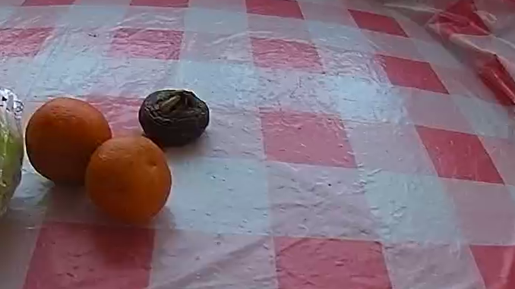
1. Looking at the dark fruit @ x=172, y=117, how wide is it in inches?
I'd estimate 1.6 in.
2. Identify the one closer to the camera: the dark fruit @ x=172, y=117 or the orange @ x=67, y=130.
Should be the orange.
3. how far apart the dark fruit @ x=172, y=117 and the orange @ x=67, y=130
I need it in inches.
Somewhere around 2.6 in.
